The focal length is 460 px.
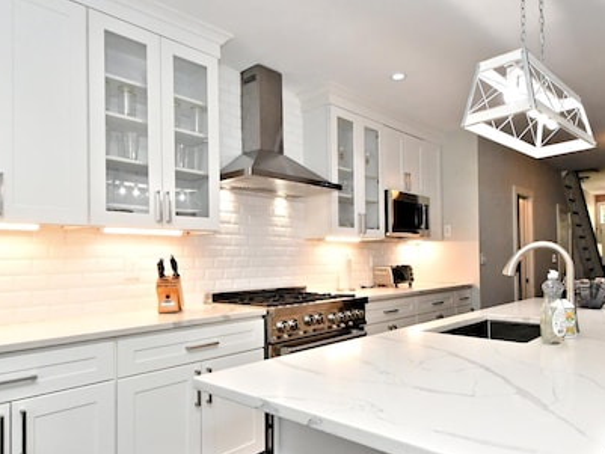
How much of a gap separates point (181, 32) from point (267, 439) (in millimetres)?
2366

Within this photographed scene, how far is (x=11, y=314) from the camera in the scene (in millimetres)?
2270

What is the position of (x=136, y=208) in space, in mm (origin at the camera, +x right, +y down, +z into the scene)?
(-872, -91, 2472)

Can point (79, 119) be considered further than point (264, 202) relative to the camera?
No

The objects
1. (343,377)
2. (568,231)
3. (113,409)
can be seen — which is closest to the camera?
(343,377)

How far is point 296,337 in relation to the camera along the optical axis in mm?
2783

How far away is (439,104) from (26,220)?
333 centimetres

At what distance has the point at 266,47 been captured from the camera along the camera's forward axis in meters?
3.03

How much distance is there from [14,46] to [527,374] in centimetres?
237

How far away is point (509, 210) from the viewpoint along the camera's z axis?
549 cm

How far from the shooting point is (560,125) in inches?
78.3

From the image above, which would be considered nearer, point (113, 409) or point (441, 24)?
point (113, 409)

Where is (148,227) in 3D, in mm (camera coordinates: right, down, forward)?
(-814, 5, 2482)

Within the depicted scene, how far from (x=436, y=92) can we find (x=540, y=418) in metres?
3.30

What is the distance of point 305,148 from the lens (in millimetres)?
3870

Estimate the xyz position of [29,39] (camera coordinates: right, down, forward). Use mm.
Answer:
(-1201, -820, 2128)

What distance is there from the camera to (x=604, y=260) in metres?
10.5

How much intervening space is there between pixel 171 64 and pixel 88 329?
1.50 metres

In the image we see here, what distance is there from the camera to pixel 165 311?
256 centimetres

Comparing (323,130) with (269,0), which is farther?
(323,130)

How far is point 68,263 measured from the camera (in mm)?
2492

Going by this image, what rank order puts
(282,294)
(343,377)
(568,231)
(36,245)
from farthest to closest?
(568,231), (282,294), (36,245), (343,377)

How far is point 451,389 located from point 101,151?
1986mm
